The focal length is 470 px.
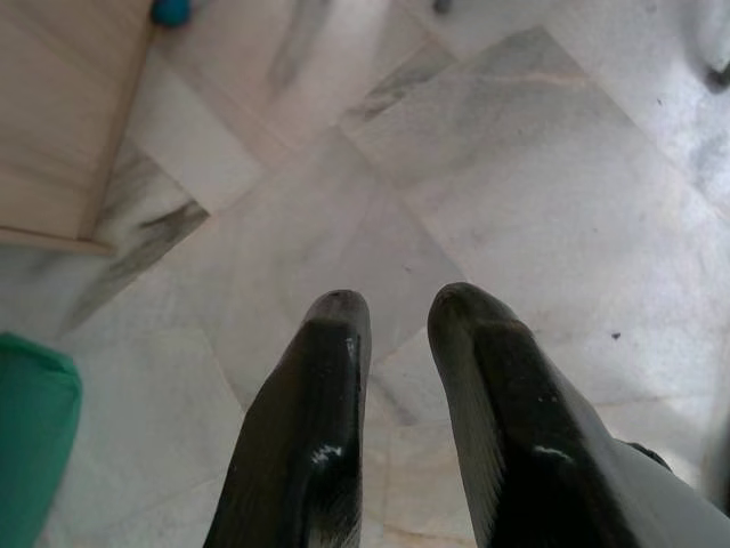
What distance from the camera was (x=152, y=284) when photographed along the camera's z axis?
2.378 ft

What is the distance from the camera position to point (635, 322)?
2.091ft

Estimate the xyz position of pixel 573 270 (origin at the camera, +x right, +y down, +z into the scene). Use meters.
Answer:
(0.287, -0.003, 0.650)

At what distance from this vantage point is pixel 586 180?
65.9cm

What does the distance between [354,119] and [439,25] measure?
19.1cm

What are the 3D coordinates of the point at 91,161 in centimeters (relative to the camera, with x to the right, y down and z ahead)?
(-38.9, -15.5, 64.8)

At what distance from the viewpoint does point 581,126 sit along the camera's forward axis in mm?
666

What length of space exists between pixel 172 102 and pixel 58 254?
319 mm

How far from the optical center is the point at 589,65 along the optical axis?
2.205ft

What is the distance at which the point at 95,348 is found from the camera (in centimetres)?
74.4

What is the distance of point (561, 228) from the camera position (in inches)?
25.82

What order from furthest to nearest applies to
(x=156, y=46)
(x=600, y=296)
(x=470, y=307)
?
(x=156, y=46), (x=600, y=296), (x=470, y=307)

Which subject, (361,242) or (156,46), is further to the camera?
(156,46)

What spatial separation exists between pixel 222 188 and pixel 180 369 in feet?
0.93

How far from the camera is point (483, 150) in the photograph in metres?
0.68

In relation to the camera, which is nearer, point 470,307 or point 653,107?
point 470,307

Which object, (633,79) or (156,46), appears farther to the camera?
(156,46)

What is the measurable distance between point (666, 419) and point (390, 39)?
2.198 ft

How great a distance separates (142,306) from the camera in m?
0.73

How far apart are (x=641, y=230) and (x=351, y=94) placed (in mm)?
463

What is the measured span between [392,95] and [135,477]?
703 millimetres

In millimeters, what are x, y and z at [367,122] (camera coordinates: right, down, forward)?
(-1, -224, 696)

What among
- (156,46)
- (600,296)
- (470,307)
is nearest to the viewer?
(470,307)
